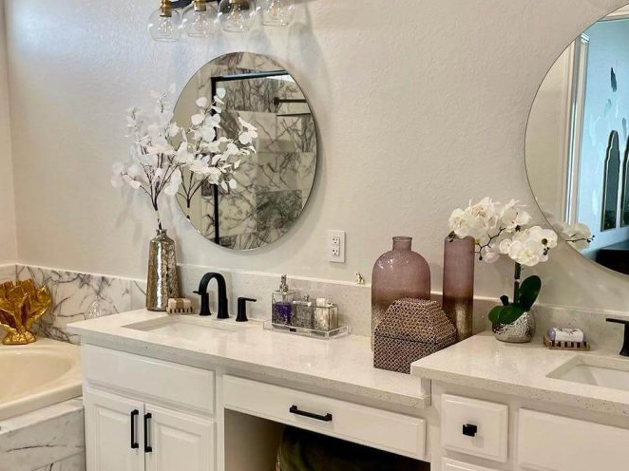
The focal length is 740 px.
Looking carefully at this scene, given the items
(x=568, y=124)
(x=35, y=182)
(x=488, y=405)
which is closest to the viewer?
(x=488, y=405)

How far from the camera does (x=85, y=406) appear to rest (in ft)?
9.76

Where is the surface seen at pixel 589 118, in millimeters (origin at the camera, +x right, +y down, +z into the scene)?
(803, -342, 2263)

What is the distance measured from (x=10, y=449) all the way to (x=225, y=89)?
1.67 m

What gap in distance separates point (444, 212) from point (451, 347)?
0.51 meters

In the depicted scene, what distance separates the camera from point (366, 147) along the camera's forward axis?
271 centimetres

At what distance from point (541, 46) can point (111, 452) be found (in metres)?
2.14

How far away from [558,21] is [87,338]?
2.04 meters

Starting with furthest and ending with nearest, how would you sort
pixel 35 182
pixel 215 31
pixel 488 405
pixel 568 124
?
1. pixel 35 182
2. pixel 215 31
3. pixel 568 124
4. pixel 488 405

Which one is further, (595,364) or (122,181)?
(122,181)

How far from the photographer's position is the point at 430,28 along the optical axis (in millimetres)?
2542

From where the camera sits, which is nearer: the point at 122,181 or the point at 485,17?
the point at 485,17

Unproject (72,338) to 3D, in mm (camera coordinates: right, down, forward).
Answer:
(-1258, 536, 3780)

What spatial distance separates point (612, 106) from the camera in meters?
2.23

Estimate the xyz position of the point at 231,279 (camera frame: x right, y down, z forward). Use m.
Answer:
(-0.35, 0.19, 3.13)

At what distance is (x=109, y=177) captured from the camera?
3.56m

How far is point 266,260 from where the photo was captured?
3029 mm

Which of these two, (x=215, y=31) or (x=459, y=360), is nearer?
(x=459, y=360)

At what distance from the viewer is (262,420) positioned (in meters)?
2.73

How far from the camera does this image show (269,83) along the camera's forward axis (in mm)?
2940

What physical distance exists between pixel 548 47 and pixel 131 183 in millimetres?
1849

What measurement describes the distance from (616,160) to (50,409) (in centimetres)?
230

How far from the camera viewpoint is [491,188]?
2455mm
